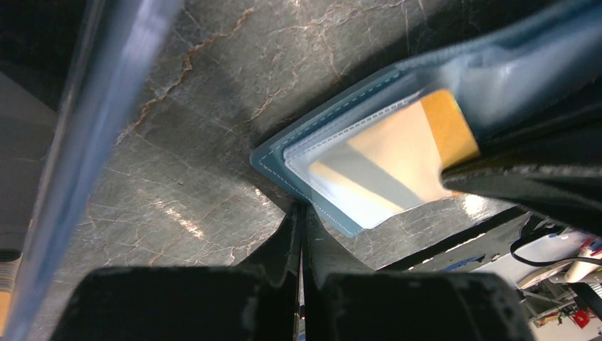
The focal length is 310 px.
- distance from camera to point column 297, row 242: 10 cm
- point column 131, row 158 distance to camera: 10 cm
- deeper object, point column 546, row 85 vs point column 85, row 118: point column 546, row 85
